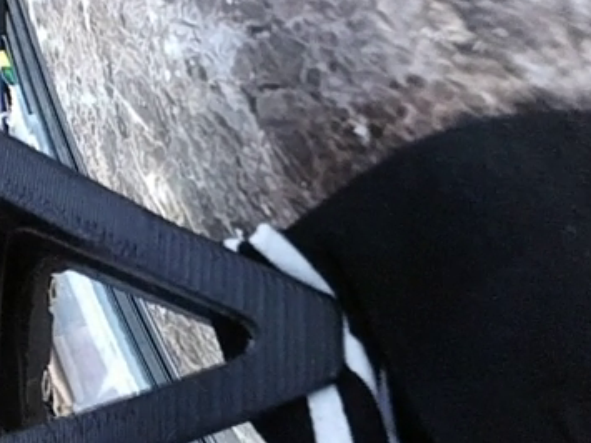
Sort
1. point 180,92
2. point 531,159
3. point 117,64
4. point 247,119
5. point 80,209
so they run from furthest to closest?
point 117,64 → point 180,92 → point 247,119 → point 80,209 → point 531,159

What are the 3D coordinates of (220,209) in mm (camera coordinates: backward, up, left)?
(-138, 3, 18)

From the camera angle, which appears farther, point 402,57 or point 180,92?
point 180,92

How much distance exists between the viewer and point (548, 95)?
2.32 inches

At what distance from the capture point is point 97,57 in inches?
7.60

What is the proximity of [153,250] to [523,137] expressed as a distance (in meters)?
0.055

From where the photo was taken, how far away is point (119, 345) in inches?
10.73

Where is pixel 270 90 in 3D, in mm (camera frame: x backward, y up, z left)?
(-105, 25, 5)

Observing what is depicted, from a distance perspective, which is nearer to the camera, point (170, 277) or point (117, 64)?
point (170, 277)

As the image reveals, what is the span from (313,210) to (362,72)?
0.090ft

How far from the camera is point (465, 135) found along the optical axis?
7.0 cm

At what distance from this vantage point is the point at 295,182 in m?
0.107

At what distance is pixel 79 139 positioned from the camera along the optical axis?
24.4 centimetres

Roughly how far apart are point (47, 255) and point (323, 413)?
5.9cm

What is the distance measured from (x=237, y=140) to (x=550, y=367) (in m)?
0.080

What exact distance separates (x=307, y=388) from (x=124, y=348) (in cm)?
20.7

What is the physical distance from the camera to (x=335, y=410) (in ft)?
0.285

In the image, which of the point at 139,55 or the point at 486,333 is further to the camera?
the point at 139,55

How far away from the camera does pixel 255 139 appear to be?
115 millimetres

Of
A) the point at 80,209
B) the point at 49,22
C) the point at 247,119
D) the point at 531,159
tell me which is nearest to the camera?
the point at 531,159

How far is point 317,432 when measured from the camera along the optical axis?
0.087 meters

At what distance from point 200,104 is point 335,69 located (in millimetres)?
52

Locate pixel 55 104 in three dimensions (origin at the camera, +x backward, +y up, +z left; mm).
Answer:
(-269, 60, 121)
